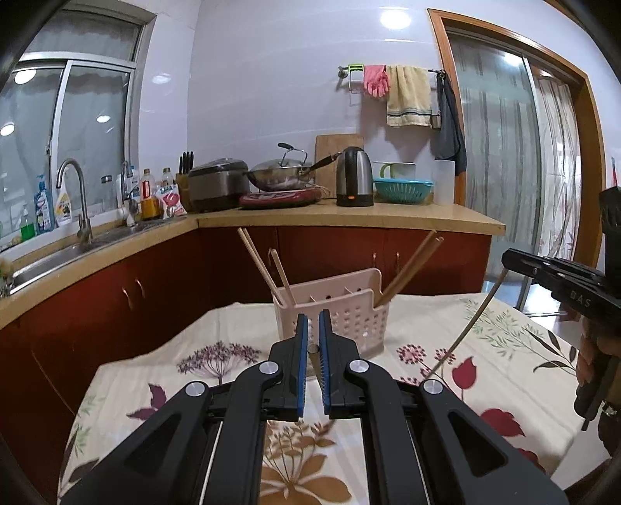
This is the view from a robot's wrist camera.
How far does the surface at 141,133 lie from the point of view of this shot (inches)? 39.2
Is the surface at 276,182 more distant from the camera than 79 in? Write 1 for yes and 0 for no. 0
What's the distance from my viewpoint to the surface at 471,398 (inches)? 10.4
Estimate the real-world distance between the surface at 155,89 and the surface at 471,398. (in inches) 77.3
What's the range from the camera to the surface at 123,373 (inches)? 12.5
Looking at this photo, what's the depth of the surface at 132,373 (inches)? 12.9
